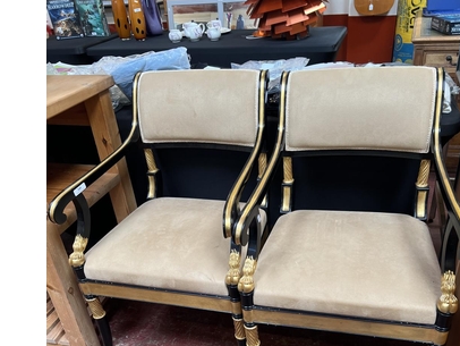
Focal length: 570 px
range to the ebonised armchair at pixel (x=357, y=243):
160cm
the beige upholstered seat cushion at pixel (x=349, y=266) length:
48cm
